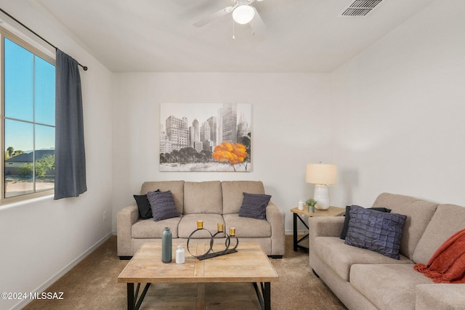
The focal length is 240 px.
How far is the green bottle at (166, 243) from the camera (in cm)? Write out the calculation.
Edges: (167, 226), (166, 263)
Actual span ≈ 30.4 cm
Apparent span = sqrt((167 - 166)^2 + (263 - 226)^2) = 37 px
Depth = focal length * actual span / apparent span = 240 * 30.4 / 37 = 197.2 cm
